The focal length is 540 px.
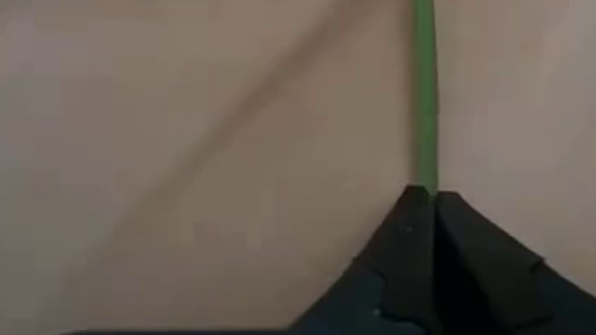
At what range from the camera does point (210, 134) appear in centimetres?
10.4

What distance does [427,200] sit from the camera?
96 millimetres

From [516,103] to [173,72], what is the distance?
0.071 metres

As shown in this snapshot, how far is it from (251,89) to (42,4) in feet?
0.136

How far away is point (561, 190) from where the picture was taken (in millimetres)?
107

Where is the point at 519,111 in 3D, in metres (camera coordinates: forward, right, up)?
(0.112, 0.048, 0.012)

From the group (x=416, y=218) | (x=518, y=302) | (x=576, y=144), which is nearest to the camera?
(x=518, y=302)

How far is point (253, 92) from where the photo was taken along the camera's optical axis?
0.350 ft

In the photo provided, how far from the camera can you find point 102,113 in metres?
0.104

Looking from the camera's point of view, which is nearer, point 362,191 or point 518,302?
point 518,302

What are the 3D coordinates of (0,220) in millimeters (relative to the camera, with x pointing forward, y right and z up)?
(99, -48, -8)

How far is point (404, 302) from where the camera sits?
0.064 m

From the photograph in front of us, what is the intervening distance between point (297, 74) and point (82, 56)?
0.039m

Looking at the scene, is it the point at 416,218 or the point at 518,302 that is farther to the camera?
the point at 416,218

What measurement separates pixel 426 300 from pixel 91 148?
0.067 m

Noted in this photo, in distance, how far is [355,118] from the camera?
10.8 centimetres

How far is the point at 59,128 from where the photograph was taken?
0.103 meters
